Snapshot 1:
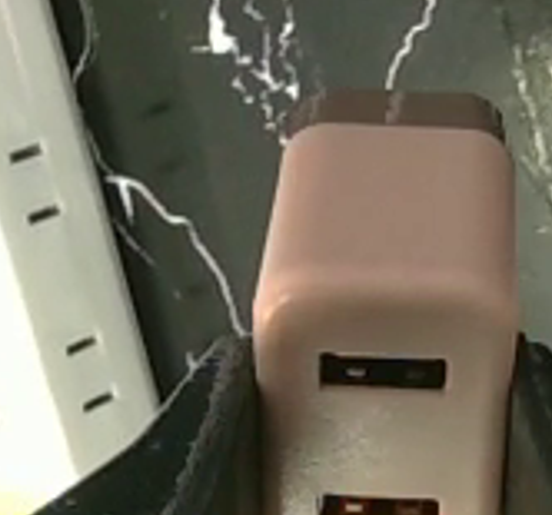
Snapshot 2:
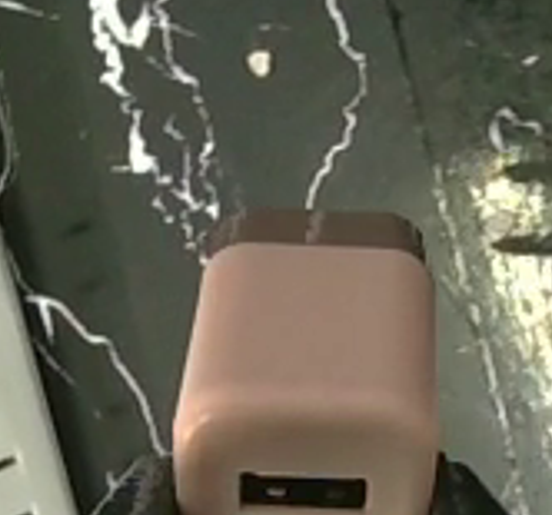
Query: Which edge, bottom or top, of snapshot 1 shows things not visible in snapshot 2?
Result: bottom
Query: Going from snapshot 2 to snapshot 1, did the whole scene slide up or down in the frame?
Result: up
